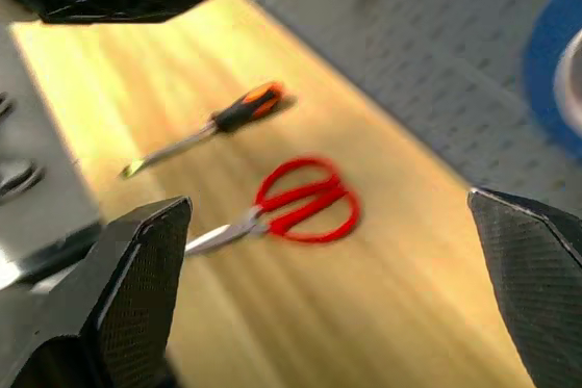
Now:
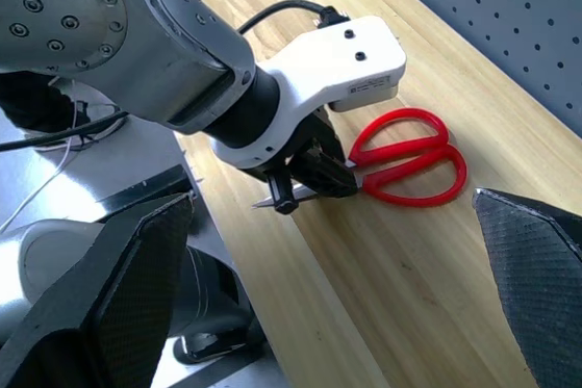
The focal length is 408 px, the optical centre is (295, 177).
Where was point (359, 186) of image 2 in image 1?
[267, 228]
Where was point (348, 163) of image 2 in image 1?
[256, 207]
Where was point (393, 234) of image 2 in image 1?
[298, 269]
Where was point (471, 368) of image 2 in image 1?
[371, 386]
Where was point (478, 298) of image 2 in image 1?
[375, 320]
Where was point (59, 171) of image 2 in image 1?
out of view
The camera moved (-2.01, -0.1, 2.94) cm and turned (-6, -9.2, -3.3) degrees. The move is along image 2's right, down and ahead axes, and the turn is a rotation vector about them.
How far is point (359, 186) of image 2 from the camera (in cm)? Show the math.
In image 1: (267, 228)
Lens distortion: small
With the camera's turn undone = (267, 228) rotated by (6, 9.2, 3.3) degrees = (331, 185)
Parallax in x = 331 - 359 = -28 px
Pixels from centre = 331 - 295 = 36 px
Depth = (focal length · move right - pixels from centre · move ahead) / parallax = (408 · (-2.01) - 36 · 2.94) / (-28) = (-820.08 - 105.84) / (-28) = -925.92 / (-28) = 33.1 cm
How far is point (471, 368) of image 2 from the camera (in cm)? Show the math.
In image 1: (371, 386)
Lens distortion: small
With the camera's turn undone = (371, 386) rotated by (6, 9.2, 3.3) degrees = (425, 348)
Parallax in x = 425 - 471 = -46 px
Pixels from centre = 425 - 295 = 130 px
Depth = (focal length · move right - pixels from centre · move ahead) / parallax = (408 · (-2.01) - 130 · 2.94) / (-46) = (-820.08 - 382.2) / (-46) = -1202.28 / (-46) = 26.1 cm
